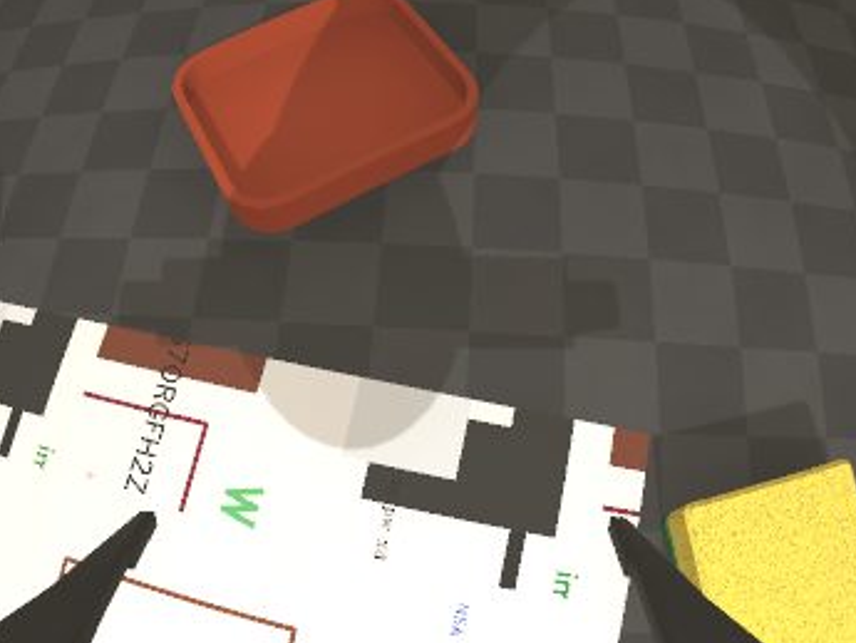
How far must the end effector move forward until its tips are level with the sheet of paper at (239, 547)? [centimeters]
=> 4.6 centimeters
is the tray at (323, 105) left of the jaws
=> yep
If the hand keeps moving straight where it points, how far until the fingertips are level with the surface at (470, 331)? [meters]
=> 0.098 meters
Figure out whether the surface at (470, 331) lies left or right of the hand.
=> right
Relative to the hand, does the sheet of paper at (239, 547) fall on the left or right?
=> left
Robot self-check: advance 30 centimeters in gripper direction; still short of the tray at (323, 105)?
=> nope
